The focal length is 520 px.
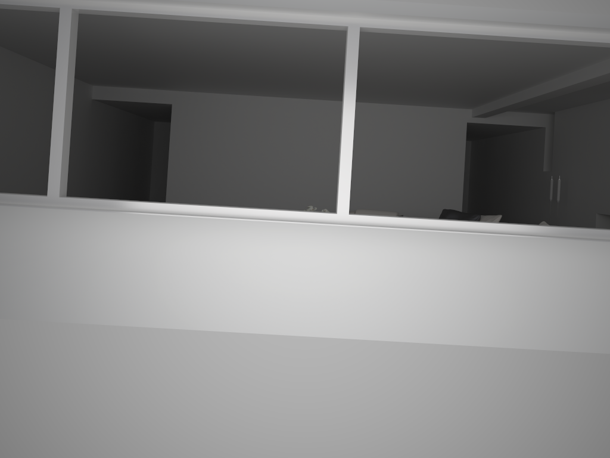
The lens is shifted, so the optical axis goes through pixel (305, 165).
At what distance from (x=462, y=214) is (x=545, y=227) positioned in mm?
3503

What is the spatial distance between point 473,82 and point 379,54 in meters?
1.86

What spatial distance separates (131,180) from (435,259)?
30.2 ft

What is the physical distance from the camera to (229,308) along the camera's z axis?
12.6 ft

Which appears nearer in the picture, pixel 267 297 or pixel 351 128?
pixel 351 128

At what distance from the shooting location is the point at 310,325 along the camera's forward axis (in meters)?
3.84

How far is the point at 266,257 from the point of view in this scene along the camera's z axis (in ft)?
12.6

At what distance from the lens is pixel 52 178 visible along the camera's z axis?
352 cm

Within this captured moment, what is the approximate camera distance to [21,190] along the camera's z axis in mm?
7023

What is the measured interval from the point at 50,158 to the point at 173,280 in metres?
1.20

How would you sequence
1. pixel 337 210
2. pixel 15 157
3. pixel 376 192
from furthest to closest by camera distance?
pixel 376 192 → pixel 15 157 → pixel 337 210

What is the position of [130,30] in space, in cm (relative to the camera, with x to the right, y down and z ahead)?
(-174, -134, 522)

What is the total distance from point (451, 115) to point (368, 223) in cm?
625

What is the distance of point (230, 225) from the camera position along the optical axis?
3.84 metres

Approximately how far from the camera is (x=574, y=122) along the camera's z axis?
27.3ft

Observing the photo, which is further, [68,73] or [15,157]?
[15,157]

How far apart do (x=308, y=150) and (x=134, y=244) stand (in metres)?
5.62

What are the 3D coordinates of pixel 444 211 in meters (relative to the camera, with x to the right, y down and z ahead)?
(1.92, 0.62, 7.20)

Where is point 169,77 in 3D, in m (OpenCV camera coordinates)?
(-2.02, -1.32, 7.82)

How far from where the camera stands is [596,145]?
767 cm

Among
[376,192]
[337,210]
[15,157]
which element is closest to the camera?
[337,210]

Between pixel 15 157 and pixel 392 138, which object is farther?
pixel 392 138

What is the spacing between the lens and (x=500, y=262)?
386 cm
